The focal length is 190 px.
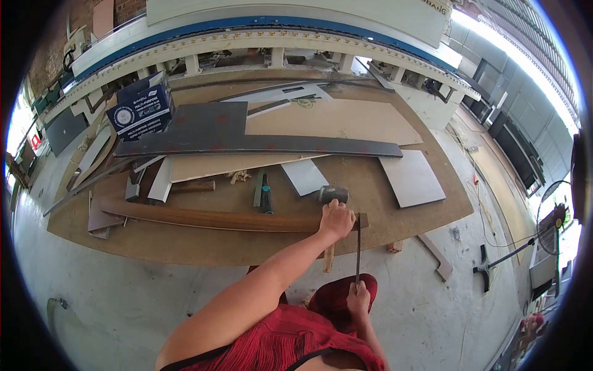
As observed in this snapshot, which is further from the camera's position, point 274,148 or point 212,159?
point 274,148

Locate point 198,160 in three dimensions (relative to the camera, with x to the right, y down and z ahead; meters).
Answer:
(-0.328, -0.053, 0.569)

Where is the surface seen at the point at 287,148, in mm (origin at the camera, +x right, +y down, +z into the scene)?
(-36, -98, 666)

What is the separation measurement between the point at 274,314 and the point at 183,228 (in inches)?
14.82

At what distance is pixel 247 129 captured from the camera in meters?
0.659

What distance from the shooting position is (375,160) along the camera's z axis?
73.2cm

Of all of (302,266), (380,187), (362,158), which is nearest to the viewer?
(302,266)

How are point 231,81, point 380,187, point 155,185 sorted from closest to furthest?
point 155,185, point 380,187, point 231,81

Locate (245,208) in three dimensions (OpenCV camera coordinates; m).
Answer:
(-0.154, 0.092, 0.537)

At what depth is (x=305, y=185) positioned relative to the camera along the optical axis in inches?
23.89

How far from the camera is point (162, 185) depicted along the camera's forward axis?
19.69 inches

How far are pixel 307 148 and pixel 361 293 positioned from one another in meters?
0.518

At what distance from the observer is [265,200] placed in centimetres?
56.5

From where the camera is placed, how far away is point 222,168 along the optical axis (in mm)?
579

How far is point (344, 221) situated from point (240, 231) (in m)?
0.277

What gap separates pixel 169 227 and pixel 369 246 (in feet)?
1.952

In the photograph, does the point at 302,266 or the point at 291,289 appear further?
the point at 291,289

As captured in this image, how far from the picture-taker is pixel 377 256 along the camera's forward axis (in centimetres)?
108.5

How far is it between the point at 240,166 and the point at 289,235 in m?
0.275

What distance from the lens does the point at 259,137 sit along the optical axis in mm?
656

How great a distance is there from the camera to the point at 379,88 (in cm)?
122.4

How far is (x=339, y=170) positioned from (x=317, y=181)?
0.123m

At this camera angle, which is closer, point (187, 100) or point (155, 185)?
point (155, 185)
